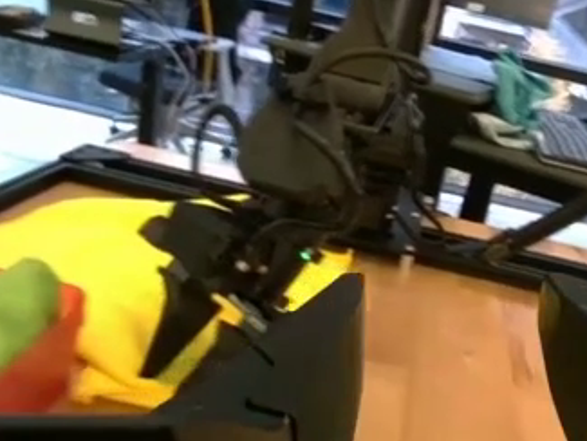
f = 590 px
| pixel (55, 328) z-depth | 39.4 centimetres |
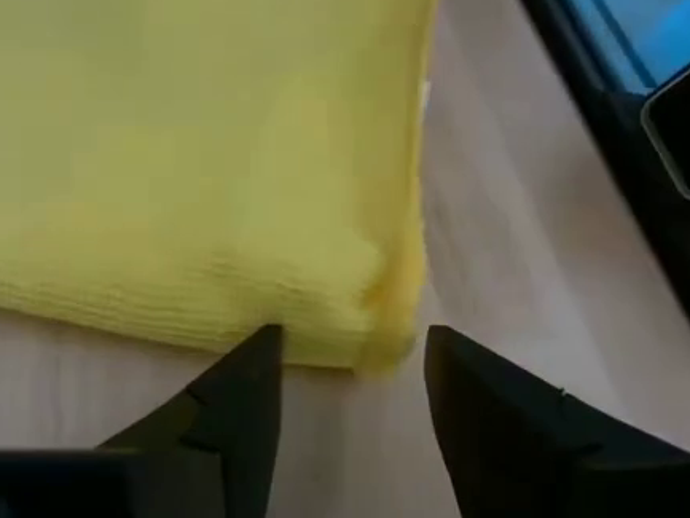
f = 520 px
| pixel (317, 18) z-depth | 17.2 centimetres |
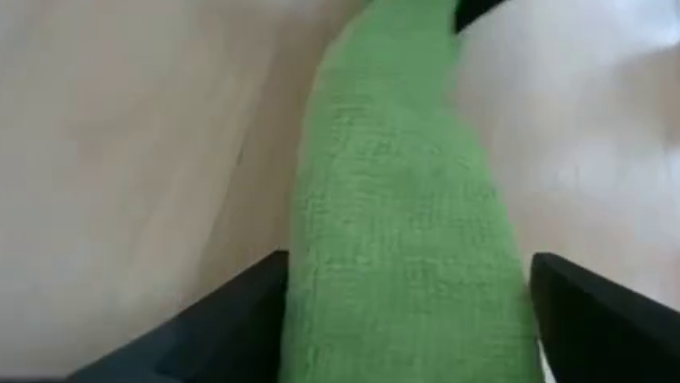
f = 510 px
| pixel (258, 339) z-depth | 8.4 centimetres |
